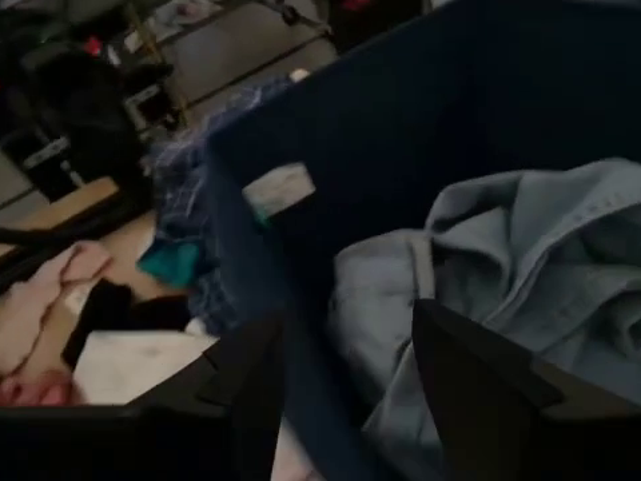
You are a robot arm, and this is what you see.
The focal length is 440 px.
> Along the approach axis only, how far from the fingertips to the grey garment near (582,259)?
approx. 17.6 cm
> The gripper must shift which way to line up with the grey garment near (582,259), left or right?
right
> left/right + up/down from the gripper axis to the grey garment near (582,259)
right: 17.7 cm / down: 6.0 cm
